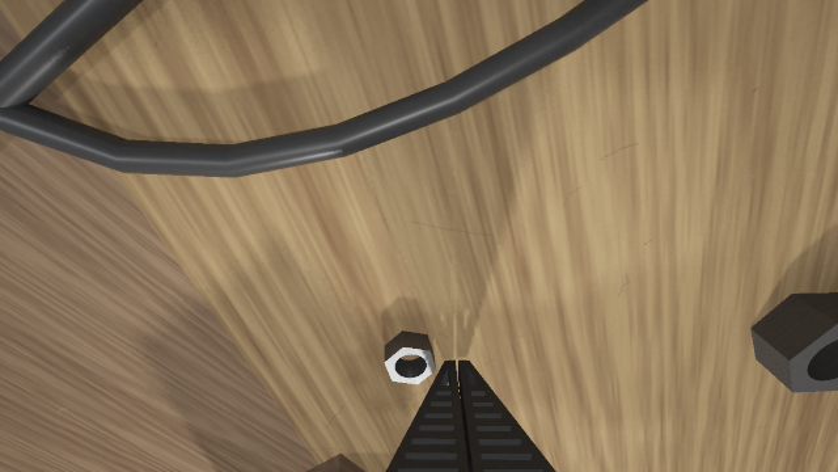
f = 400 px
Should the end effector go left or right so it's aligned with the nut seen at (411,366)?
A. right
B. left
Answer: B.
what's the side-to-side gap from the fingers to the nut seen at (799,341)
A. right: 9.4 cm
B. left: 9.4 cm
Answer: A.
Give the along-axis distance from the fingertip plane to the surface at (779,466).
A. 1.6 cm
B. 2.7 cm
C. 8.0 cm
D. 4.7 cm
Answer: A.
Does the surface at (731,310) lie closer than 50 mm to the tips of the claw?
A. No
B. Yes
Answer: A.
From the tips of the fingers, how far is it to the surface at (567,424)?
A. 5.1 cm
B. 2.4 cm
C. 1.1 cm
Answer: A.
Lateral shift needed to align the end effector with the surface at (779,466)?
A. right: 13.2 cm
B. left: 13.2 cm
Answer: A.
